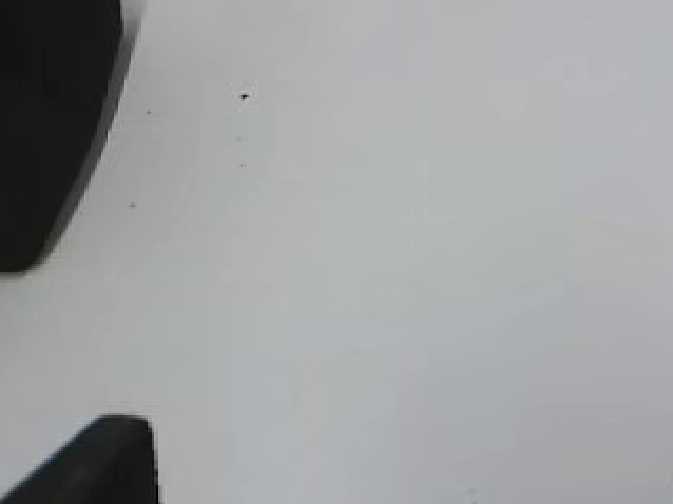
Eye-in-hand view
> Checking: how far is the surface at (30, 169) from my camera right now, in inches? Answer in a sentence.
In this image, the depth of the surface at (30, 169) is roughly 17.0 in.
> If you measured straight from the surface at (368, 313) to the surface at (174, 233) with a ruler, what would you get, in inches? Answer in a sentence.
The 3D distance between the surface at (368, 313) and the surface at (174, 233) comes to 3.7 in.
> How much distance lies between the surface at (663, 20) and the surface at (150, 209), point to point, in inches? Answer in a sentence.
Going straight from the surface at (663, 20) to the surface at (150, 209) covers 10.0 in.
